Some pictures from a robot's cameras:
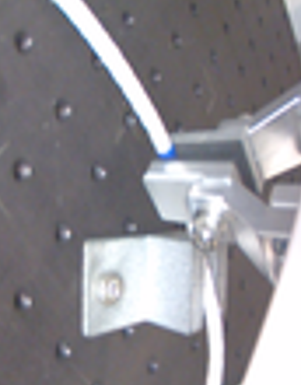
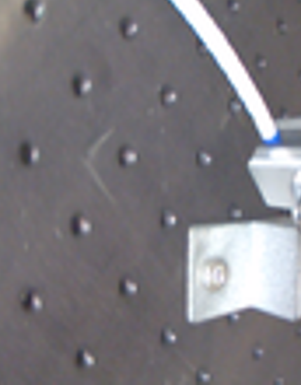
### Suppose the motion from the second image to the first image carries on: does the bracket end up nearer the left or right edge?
left

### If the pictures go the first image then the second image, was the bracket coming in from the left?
yes

